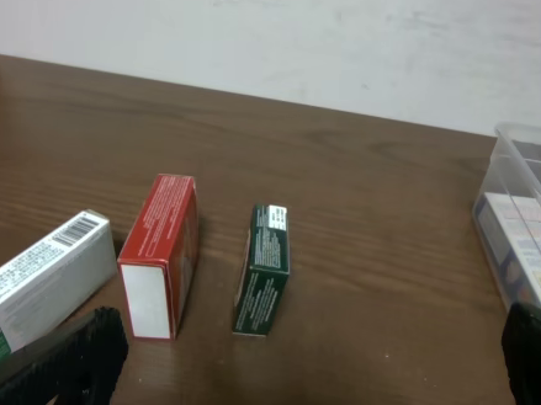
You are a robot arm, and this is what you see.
Would a small pan to the left move the white box at pixel (x=15, y=305) closer to the edge of the picture? no
Pulling the red box at pixel (x=158, y=259) toward the side edge of the photo it's farthest from: right or left? right
